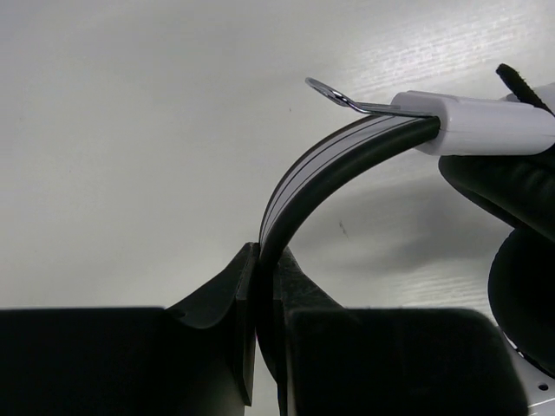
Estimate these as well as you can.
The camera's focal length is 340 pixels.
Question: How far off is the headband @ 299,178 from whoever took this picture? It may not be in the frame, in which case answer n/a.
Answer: The depth is 4.7 inches.

